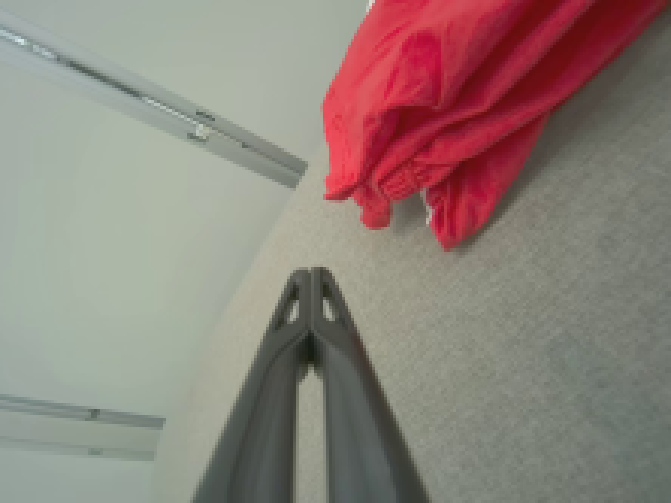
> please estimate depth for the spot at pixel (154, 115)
Approx. 0.591 m
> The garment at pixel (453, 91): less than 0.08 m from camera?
No
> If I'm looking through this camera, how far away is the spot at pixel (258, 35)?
Approx. 0.582 m
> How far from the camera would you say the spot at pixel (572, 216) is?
Approx. 0.142 m
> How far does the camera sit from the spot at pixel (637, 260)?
Approx. 0.123 m
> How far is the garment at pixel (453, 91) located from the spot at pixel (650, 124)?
Approx. 0.072 m
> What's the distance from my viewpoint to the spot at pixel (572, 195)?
Approx. 0.144 m
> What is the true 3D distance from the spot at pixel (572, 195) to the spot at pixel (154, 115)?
Approx. 0.653 m
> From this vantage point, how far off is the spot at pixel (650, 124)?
Approx. 0.129 m
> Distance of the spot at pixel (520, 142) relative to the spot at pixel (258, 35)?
Approx. 0.588 m
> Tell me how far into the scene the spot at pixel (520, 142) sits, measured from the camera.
Approx. 0.144 m
